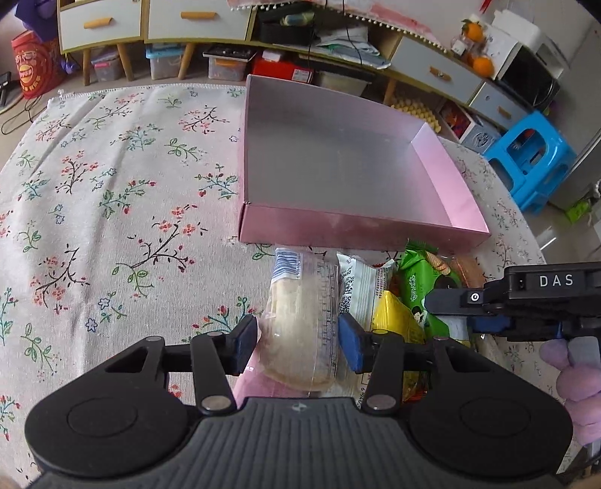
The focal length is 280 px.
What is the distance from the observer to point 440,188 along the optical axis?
314mm

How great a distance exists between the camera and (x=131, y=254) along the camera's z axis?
179mm

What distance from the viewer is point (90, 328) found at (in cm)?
14.5

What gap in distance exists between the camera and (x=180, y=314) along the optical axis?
170 millimetres

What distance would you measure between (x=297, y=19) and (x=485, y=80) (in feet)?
2.869

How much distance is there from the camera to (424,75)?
2.929 feet

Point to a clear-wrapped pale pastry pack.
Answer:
(301,320)

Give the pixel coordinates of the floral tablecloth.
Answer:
(112, 188)

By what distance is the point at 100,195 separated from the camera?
0.629 feet

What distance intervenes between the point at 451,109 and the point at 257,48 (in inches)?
41.75

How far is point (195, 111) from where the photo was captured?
27.4 centimetres

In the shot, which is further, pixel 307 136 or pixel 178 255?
pixel 307 136

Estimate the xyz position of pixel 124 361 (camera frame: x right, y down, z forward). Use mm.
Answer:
(-56, 34, 74)

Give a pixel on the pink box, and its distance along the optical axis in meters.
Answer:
[349, 230], 0.204 meters

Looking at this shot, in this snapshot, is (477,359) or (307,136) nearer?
(477,359)

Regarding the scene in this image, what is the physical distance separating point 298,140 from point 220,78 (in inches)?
34.78

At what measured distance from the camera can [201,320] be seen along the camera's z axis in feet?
0.563

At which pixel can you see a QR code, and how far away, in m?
(347, 284), 0.183 m

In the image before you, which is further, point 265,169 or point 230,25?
point 230,25

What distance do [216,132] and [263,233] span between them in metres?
0.143

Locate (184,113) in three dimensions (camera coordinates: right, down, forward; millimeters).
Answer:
(-128, -161, 269)
